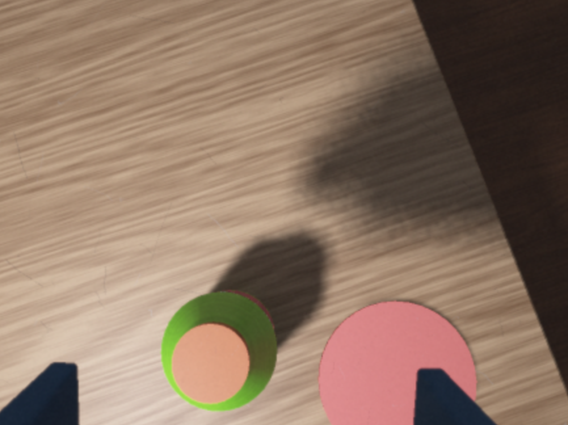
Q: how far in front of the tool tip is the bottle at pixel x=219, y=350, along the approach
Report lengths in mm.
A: 77 mm.
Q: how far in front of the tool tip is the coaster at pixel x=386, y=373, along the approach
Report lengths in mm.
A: 182 mm.
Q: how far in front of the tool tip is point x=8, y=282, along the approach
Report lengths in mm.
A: 207 mm.
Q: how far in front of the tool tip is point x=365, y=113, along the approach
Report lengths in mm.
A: 231 mm.
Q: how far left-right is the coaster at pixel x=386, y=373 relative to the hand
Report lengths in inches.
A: 3.2 in right to line up with the coaster at pixel x=386, y=373.
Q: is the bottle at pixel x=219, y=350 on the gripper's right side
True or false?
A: False.
